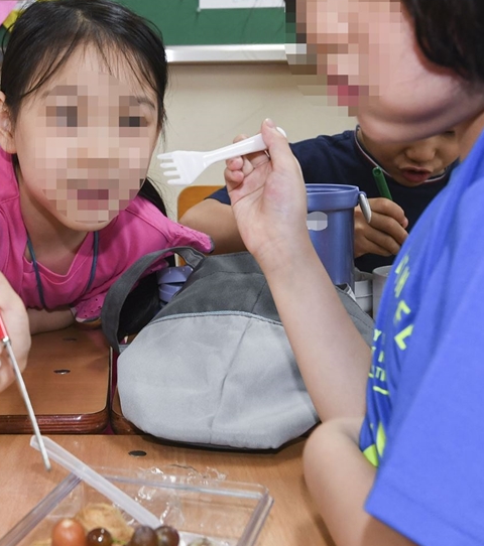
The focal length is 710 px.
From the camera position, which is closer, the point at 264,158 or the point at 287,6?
the point at 287,6

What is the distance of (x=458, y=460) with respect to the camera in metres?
0.33

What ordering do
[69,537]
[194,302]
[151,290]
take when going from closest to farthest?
[69,537] → [194,302] → [151,290]

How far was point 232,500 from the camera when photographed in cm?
52

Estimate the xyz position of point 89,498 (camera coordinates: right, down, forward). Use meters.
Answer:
(-0.11, 0.16, 0.51)

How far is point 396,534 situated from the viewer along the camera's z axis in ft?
1.27

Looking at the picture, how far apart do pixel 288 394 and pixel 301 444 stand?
50 mm

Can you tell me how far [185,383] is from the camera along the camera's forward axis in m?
0.64

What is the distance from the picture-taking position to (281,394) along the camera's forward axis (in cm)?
64

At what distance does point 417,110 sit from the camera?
1.55ft

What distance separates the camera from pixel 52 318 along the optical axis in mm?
1036

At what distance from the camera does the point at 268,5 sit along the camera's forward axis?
200cm

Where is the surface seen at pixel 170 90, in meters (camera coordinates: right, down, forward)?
(-0.21, -0.53, 2.05)

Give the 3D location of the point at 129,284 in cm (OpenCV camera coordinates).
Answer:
(-12, 1, 76)

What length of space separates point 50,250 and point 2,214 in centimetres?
13

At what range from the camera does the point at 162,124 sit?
109 cm

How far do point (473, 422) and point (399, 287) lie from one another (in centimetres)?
13

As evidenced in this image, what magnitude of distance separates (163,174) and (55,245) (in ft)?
1.23

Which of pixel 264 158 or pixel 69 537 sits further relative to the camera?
pixel 264 158

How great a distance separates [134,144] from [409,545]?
0.67 m

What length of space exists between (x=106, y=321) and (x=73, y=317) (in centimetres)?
34

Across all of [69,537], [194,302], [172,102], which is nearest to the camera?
[69,537]

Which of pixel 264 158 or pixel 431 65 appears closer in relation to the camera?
pixel 431 65
